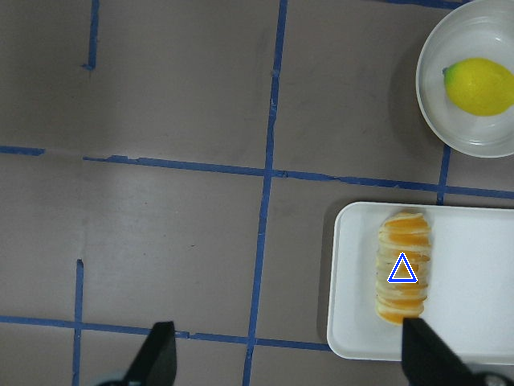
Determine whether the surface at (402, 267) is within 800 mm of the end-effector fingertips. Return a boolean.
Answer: True
